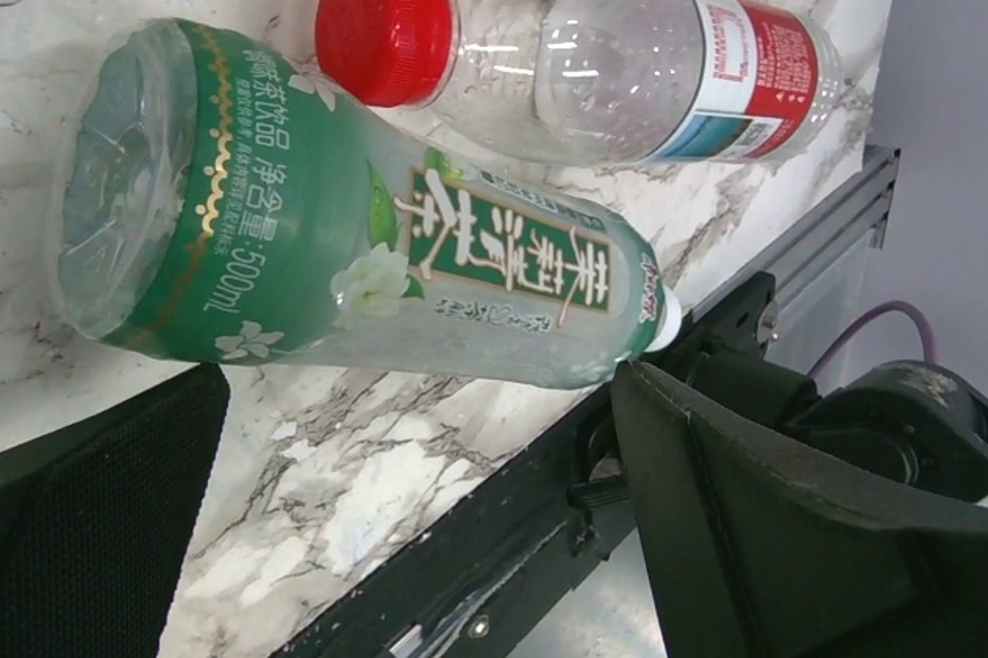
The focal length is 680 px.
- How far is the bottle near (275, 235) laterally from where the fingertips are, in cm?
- Left: 2.2 centimeters
